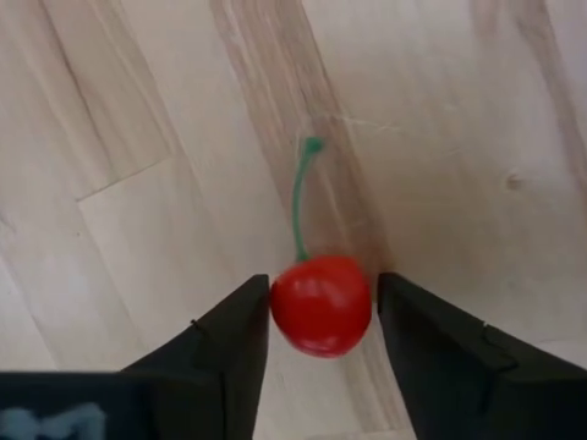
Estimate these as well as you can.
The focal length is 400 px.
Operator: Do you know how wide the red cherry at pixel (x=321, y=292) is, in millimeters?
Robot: 24
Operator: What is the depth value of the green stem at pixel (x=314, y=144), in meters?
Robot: 0.099
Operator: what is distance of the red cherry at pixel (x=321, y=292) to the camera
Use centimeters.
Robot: 9.4
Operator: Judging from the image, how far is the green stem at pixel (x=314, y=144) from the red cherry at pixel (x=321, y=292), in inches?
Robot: 1.4
